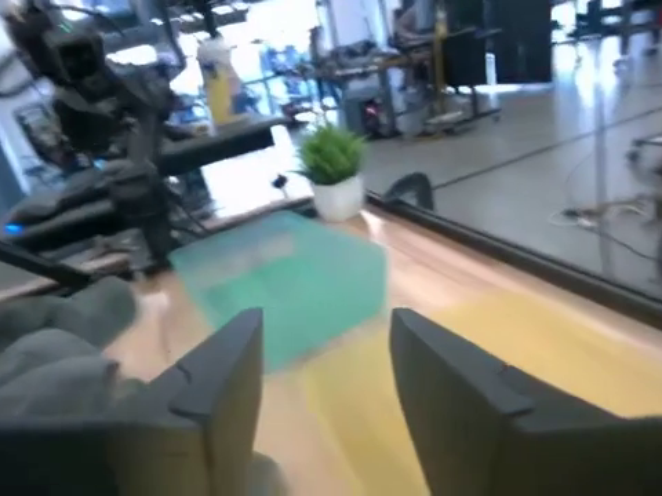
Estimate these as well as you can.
The depth offset of pixel (482, 19) relative to pixel (58, 367) is 14.1 ft.
The distance of pixel (411, 25) from pixel (58, 367) is about 16.4 ft.
Of pixel (299, 39) and pixel (127, 221), the lower depth value goes to pixel (127, 221).
Out of pixel (411, 25) and pixel (61, 358), the one further from the camera is pixel (411, 25).
Along the camera's viewing axis, pixel (650, 72) is 15.9 ft out.
